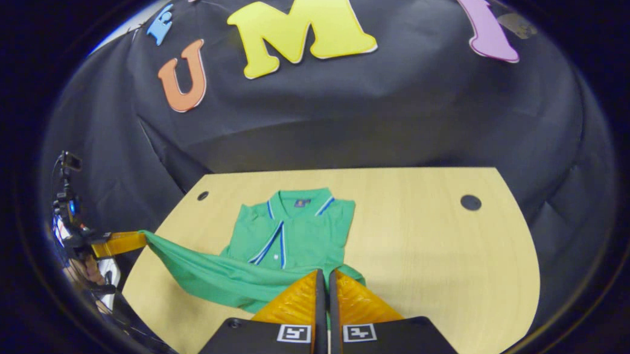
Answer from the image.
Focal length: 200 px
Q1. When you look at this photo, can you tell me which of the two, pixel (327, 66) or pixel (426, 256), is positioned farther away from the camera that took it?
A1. Pixel (327, 66)

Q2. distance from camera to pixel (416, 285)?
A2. Approximately 240 millimeters

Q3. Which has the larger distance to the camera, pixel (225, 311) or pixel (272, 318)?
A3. Pixel (225, 311)

